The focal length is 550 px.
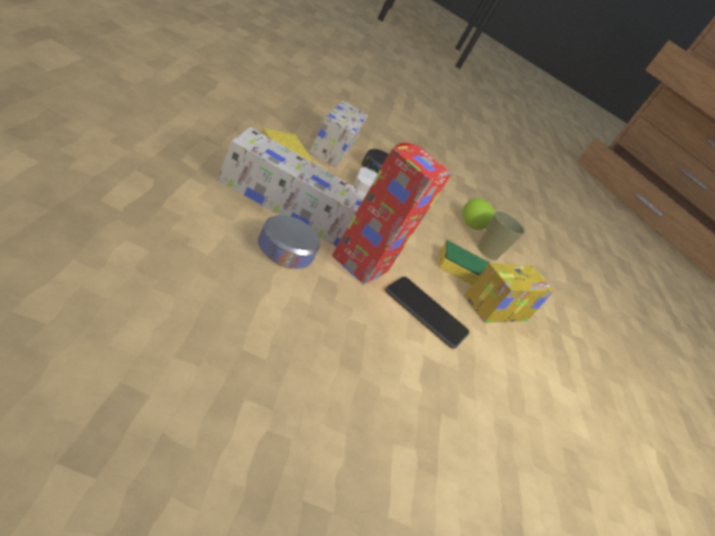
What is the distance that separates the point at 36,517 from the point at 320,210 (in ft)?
1.811

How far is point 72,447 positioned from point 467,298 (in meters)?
0.652

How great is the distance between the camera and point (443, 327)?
83.9 centimetres

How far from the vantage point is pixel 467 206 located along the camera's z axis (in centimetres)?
116.6

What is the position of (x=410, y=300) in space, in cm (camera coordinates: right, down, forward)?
(8.4, 5.0, 85.5)

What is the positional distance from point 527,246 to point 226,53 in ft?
2.654

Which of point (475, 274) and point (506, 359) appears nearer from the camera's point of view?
point (506, 359)

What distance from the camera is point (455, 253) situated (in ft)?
3.276

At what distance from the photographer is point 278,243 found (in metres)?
0.764

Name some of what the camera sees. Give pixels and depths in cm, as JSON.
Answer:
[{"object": "sponge", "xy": [461, 262], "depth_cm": 98.1}, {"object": "box", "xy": [289, 184], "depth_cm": 85.0}]

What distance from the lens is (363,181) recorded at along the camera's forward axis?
106.6cm

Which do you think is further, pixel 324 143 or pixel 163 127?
pixel 324 143

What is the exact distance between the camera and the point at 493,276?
0.907 metres

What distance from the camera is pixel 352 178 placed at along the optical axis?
3.624ft

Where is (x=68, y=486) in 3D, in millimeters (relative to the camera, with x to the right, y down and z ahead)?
(-228, 173, 444)

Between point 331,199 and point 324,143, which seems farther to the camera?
point 324,143

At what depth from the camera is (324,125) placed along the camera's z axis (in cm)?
106.2

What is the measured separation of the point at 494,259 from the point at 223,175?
56.1cm
